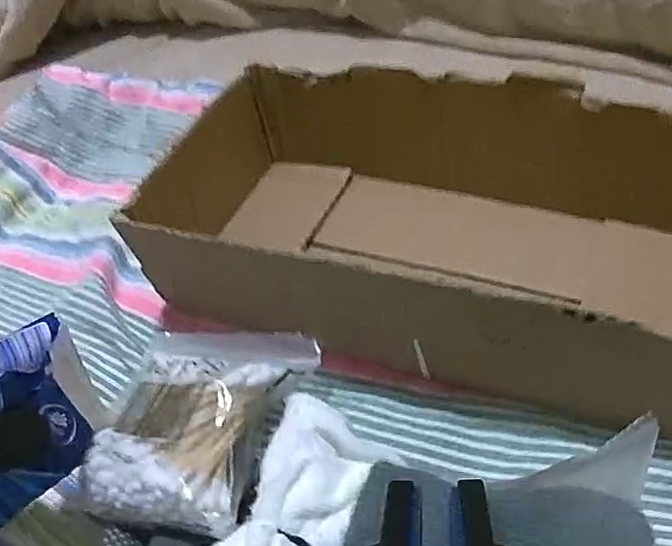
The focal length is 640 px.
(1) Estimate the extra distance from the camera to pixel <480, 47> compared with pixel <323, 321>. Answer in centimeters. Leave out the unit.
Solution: 23.3
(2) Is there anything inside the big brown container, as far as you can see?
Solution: No, the part of it that can be seen looks empty.
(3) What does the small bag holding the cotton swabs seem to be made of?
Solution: Clear plastic
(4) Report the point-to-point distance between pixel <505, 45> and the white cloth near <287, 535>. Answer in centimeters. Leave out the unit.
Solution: 41.8
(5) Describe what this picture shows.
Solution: An open cardboard box sits on a striped cloth, with a clear bag of cotton swabs, a white cloth and a blue package in front of it, and dark gripper tips at the bottom edge.
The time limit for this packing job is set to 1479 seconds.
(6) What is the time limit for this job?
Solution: 1479 seconds
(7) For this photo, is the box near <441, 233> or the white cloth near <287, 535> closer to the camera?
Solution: white cloth
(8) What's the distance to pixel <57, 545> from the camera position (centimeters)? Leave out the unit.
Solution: 22.9
